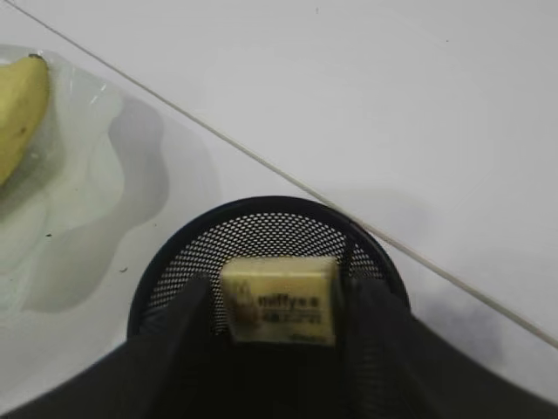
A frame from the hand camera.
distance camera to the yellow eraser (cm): 11.1
